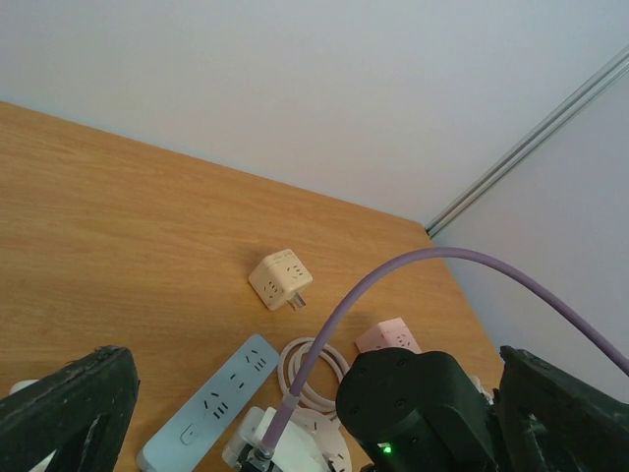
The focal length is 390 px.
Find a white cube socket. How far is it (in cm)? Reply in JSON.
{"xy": [280, 277], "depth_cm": 49.4}
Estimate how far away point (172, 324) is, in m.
0.43
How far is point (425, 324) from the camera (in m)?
0.71
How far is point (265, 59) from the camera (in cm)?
55.3
